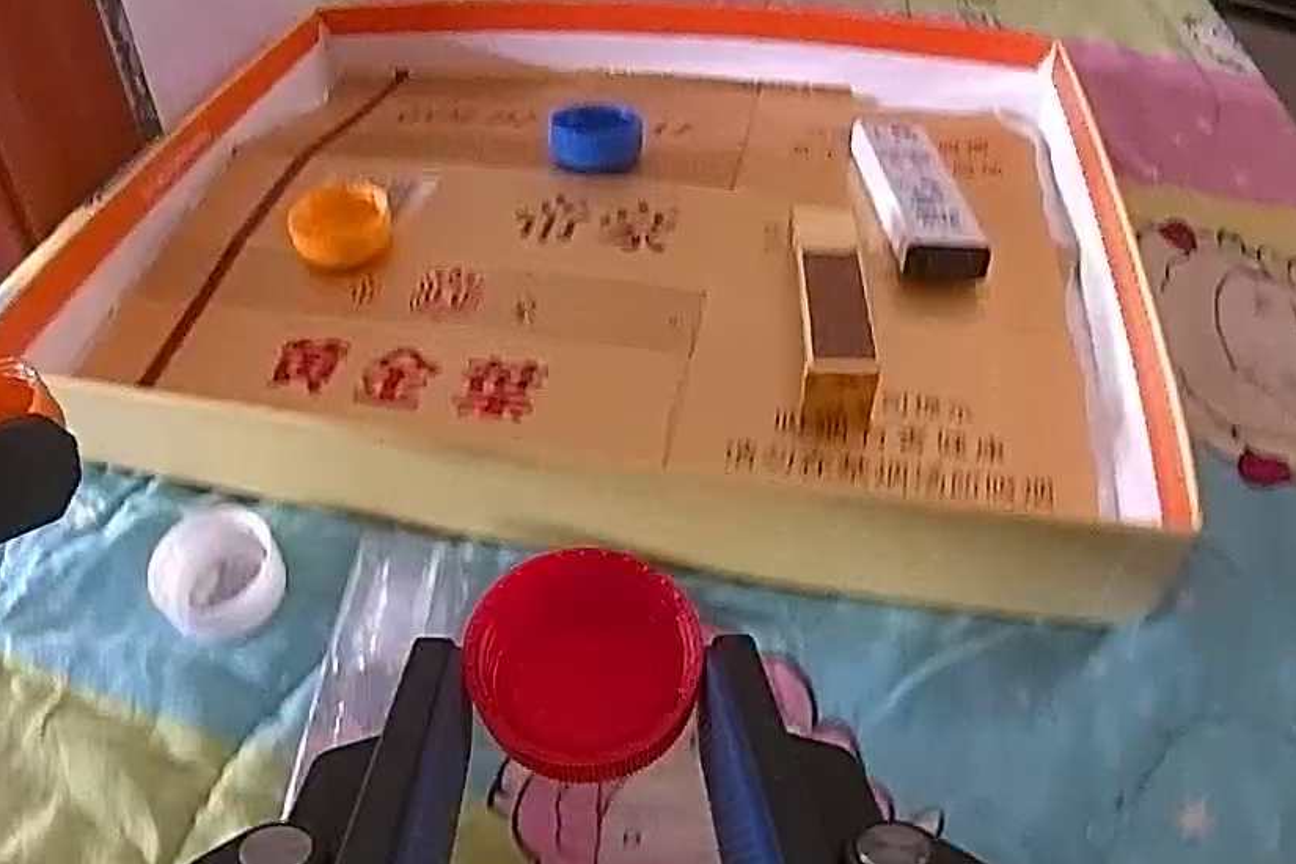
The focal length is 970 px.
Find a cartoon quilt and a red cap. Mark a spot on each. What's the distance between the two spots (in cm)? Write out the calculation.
Cartoon quilt: at (1150, 734), depth ≈ 16.1 cm
Red cap: at (585, 663), depth ≈ 11.8 cm
Offset across the image ≈ 11.6 cm
Depth offset = 16.1 - 11.8 = 4.3 cm
Distance = sqrt(offset across the image^2 + depth offset^2) = sqrt(11.6^2 + 4.3^2) = 12.4 cm
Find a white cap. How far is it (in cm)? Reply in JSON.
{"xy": [219, 572], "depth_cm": 20.5}
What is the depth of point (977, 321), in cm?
24.6
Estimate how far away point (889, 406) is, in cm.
22.7
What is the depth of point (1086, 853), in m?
0.147
